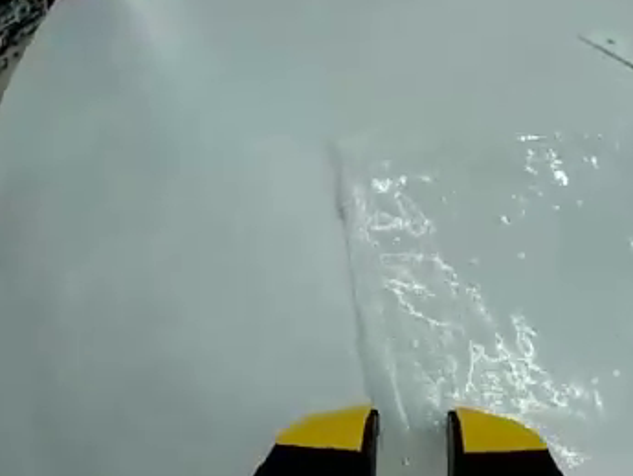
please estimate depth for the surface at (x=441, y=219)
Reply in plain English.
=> Maybe 16.8 cm.
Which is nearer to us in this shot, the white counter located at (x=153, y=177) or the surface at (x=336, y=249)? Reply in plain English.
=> The surface at (x=336, y=249) is closer.
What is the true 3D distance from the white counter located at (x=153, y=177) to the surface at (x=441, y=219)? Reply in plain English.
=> 16.6 cm
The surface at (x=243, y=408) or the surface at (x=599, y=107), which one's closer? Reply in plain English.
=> Should be the surface at (x=243, y=408).
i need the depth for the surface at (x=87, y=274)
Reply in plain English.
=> Its depth is about 18.3 cm.
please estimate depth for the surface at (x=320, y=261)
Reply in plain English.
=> About 16.5 cm.
